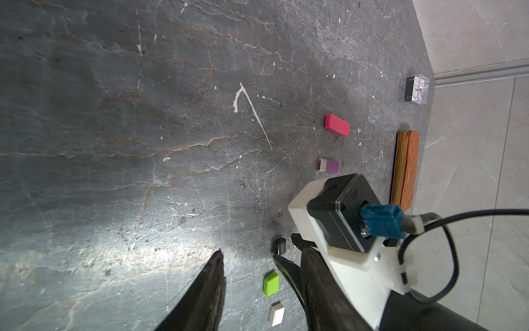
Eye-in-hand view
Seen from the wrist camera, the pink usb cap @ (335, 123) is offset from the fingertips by 0.098 metres to the right.
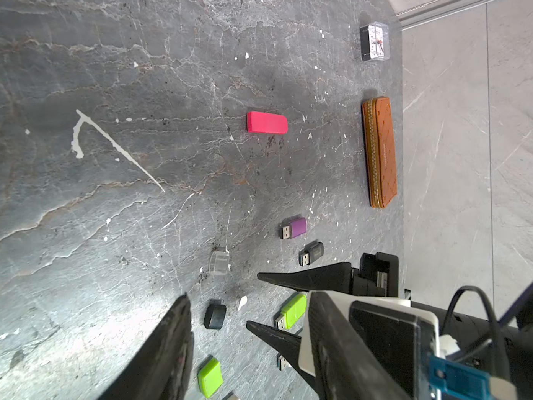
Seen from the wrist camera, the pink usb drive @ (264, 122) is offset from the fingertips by 0.013 metres to the right.
